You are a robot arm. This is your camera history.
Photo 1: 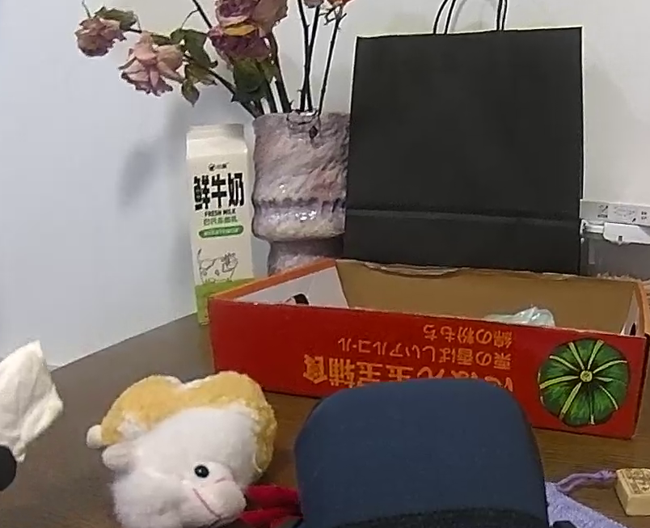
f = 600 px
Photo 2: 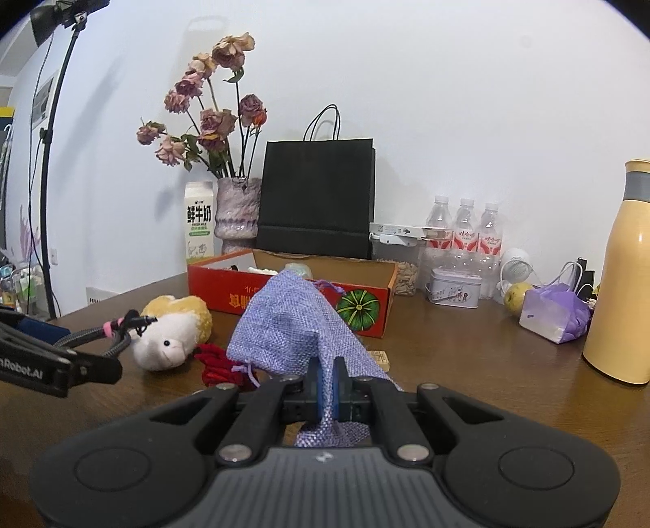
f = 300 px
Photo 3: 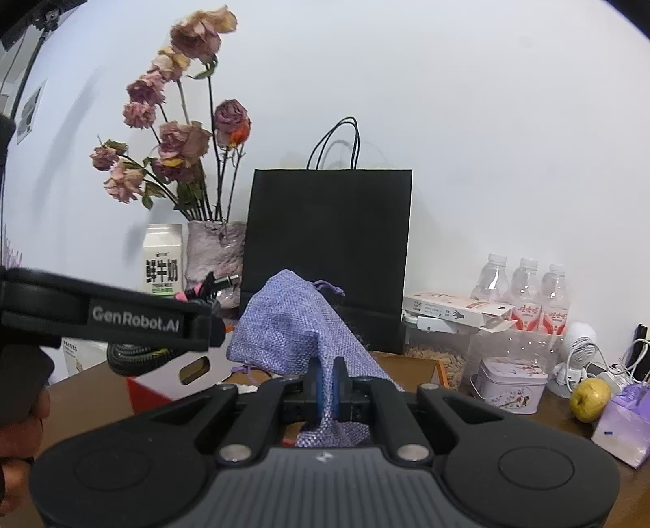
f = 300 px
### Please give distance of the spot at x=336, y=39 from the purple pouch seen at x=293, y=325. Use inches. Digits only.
24.4

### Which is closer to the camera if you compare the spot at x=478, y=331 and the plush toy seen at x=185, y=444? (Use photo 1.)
plush toy seen at x=185, y=444

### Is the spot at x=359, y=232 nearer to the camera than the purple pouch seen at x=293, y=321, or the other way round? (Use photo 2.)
purple pouch seen at x=293, y=321

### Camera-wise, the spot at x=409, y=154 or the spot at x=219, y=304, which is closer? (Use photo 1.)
spot at x=219, y=304

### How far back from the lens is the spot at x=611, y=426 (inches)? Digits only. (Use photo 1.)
13.3

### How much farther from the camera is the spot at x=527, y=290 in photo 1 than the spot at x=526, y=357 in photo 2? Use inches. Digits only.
8.9

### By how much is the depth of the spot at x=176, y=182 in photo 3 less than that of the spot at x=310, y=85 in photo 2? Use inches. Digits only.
6.3

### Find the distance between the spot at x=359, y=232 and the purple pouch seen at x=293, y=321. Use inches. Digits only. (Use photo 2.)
18.5

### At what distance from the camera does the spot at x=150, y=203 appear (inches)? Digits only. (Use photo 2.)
34.1

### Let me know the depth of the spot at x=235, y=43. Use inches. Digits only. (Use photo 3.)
20.4

